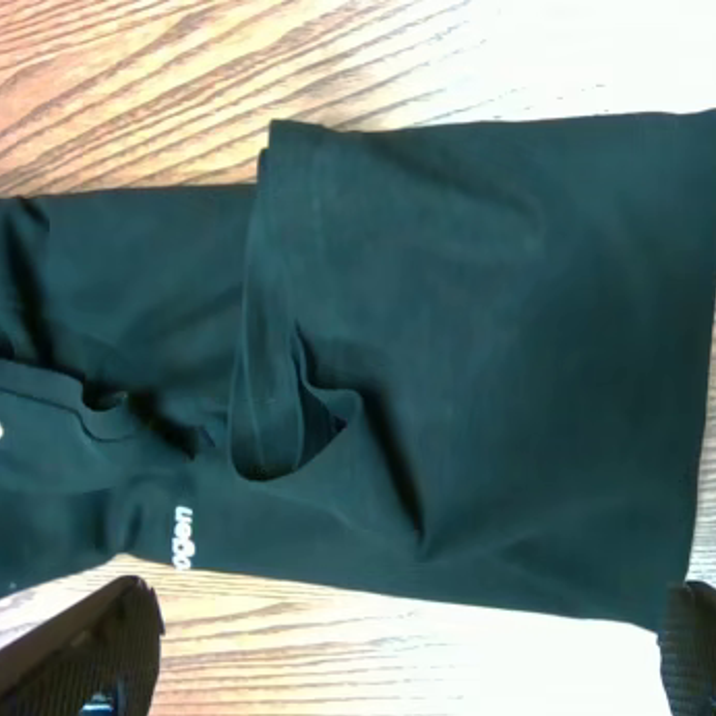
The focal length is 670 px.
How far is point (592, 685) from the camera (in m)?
0.300
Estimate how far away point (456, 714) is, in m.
0.327
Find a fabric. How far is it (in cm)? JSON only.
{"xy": [334, 375], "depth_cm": 28.1}
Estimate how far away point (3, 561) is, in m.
0.329
